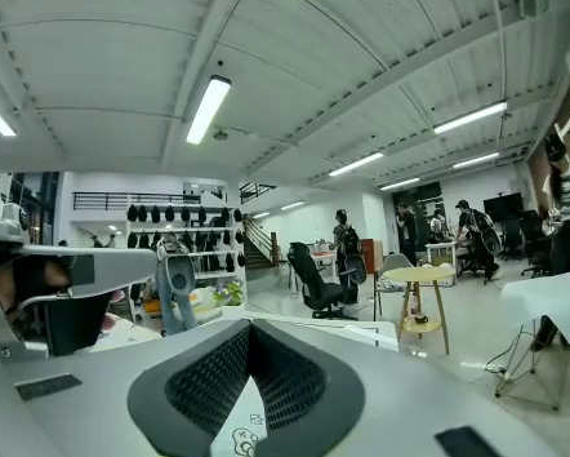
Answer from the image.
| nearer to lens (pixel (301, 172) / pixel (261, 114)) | Pixel (261, 114) |
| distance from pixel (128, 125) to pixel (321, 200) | 14.2 ft |
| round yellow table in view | Yes |
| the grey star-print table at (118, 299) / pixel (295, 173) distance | Not in the image |
